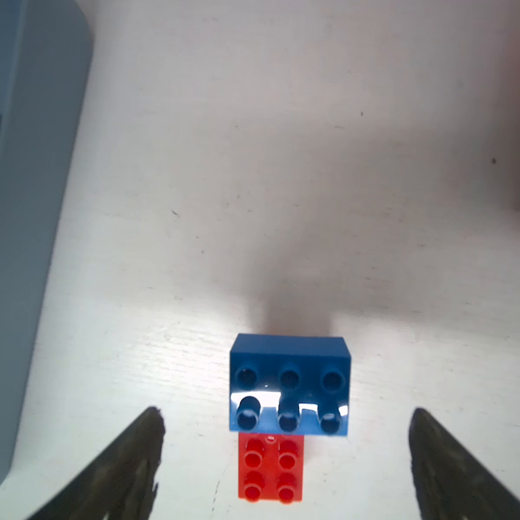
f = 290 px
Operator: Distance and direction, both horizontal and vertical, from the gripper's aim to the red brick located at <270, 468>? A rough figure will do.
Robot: Left by 5 millimeters; down by 59 millimeters.
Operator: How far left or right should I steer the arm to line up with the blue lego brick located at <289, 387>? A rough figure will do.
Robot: Right by 3 millimeters.
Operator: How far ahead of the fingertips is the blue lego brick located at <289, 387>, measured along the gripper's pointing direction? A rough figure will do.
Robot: 17 millimeters.
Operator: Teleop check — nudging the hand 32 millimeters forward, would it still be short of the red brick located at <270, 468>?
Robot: No.
